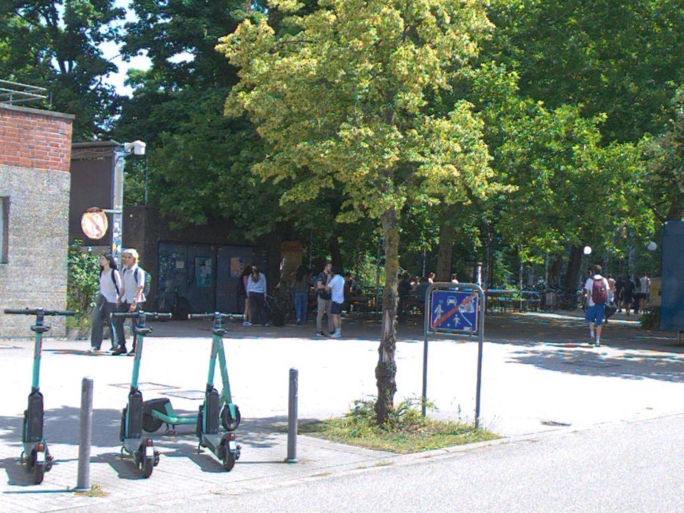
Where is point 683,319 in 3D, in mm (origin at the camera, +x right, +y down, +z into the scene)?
(8419, 1470, 26772)

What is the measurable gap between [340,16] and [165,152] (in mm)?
19499

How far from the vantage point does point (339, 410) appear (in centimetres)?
1358

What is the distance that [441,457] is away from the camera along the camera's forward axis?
10.5 meters

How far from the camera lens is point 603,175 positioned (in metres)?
26.8

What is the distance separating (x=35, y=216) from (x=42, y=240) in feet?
1.48

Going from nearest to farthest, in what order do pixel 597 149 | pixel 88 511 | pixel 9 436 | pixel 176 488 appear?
pixel 88 511
pixel 176 488
pixel 9 436
pixel 597 149

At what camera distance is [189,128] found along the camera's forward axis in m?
32.1

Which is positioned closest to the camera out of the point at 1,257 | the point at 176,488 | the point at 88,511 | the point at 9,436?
the point at 88,511

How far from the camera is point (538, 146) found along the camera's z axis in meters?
27.8

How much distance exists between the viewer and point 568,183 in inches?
1056

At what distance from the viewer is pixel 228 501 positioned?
26.9 feet

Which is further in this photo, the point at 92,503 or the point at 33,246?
the point at 33,246

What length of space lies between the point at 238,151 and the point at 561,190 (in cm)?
1012

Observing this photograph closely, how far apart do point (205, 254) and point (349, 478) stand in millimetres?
25461

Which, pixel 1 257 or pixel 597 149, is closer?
pixel 1 257

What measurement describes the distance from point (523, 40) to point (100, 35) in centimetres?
1589

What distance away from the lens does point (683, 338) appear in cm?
2985

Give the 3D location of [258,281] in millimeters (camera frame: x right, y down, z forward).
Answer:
(-2388, 681, 31785)

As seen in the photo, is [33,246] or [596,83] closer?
[33,246]

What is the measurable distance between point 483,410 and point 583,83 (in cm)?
2184

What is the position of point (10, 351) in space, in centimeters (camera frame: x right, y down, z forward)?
(-569, 155, 1932)

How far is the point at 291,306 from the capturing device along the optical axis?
3364 centimetres
